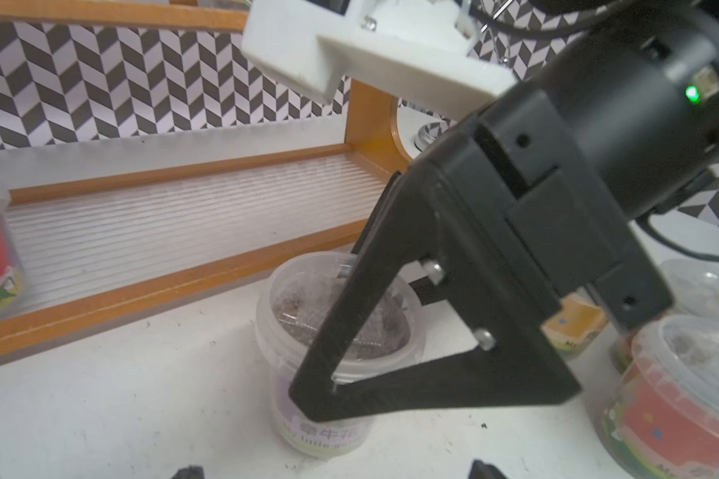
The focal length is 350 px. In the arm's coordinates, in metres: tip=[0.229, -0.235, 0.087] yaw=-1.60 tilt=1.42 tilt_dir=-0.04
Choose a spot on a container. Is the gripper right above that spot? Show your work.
Container: at (304, 285)
Spot straight below the gripper: below the image
Offset right in the image ≈ -0.006 m
Offset up in the image ≈ 0.085 m
Image right, in the arm's axes = (cos(yaw), sin(yaw)) = (cos(-1.60), sin(-1.60)) = (-0.029, -1.000)
Image up, in the arm's axes = (-sin(yaw), cos(yaw)) = (1.000, -0.029)
Move = offset right × image right + offset up × image up = -0.006 × (-0.029, -1.000) + 0.085 × (1.000, -0.029) = (0.085, 0.004) m
New position = tip + move = (0.229, -0.235) + (0.085, 0.004) = (0.314, -0.231) m
Length of the move = √(0.085² + 0.004²) = 0.085 m
Lined up (within 0.02 m)? 0.085 ≥ 0.02, so no
